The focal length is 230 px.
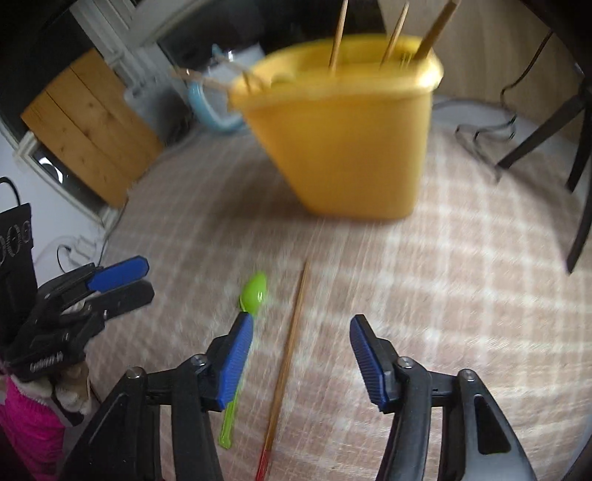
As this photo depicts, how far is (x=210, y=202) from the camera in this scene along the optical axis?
302 millimetres

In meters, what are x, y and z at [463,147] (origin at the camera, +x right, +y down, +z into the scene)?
(0.207, -0.137, 0.205)

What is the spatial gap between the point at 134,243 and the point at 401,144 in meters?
0.44

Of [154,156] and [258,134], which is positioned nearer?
[258,134]

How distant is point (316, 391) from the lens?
154mm

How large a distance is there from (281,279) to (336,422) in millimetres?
135

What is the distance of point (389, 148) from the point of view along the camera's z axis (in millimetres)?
120

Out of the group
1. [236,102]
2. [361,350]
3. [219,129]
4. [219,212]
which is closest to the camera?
[361,350]

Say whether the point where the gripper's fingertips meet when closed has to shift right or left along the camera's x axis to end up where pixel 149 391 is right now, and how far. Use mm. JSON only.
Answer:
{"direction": "left", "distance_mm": 55}

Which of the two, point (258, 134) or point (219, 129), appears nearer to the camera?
point (258, 134)

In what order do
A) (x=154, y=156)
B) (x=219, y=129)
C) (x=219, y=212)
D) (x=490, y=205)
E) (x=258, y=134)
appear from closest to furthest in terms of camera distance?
(x=258, y=134) < (x=490, y=205) < (x=219, y=212) < (x=219, y=129) < (x=154, y=156)

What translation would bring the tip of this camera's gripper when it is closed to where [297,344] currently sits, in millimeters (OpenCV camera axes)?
(-2, 35, 49)

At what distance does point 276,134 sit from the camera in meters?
0.13

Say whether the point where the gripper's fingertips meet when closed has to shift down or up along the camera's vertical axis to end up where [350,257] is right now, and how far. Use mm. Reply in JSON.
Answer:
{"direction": "up", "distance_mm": 36}

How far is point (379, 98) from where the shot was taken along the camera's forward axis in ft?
0.28

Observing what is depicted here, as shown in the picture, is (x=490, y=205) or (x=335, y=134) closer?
(x=335, y=134)

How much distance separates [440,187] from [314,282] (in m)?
0.16

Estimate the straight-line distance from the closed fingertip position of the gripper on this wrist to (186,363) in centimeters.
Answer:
7.2

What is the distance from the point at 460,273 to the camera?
6.09 inches

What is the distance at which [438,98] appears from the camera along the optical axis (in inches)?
10.43

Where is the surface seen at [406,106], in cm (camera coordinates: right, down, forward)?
(5.6, -7.8, 8.9)

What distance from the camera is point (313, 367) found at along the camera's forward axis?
0.539ft

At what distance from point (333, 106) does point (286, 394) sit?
202mm

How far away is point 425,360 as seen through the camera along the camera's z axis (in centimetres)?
13.7

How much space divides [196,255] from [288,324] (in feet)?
0.50

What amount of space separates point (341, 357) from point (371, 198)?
0.13 metres

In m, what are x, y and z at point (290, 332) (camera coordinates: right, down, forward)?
(-0.006, 0.064, 0.184)
